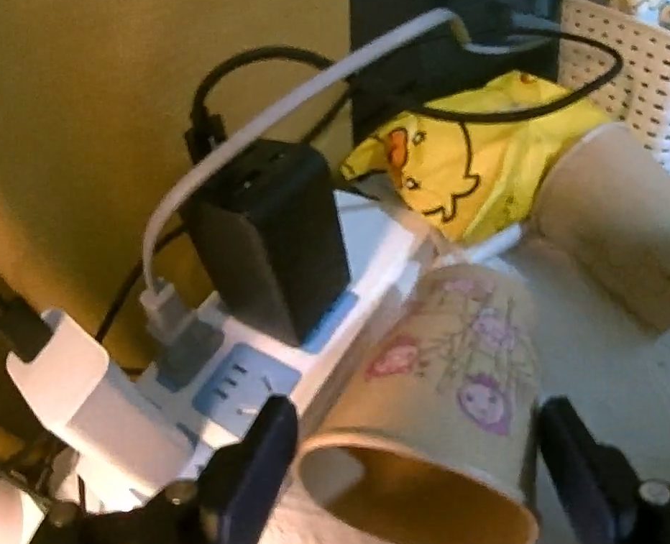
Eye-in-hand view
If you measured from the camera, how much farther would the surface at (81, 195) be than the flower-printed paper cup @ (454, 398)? That's about 2.8 centimeters.
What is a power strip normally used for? Powering several devices from one outlet
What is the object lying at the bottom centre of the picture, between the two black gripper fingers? A paper cup
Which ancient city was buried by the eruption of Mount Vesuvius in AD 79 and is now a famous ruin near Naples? Pompeii was buried by the eruption of Mount Vesuvius in AD 79.
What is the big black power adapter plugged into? The big black power adapter is plugged into the white power strip.
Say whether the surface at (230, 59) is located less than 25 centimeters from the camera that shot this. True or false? True
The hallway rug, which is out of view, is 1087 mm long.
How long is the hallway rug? The hallway rug is 1087 mm long.
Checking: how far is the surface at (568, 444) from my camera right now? Looks like 8.3 centimeters.
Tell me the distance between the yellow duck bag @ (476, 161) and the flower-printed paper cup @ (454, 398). About 10.8 centimeters apart.
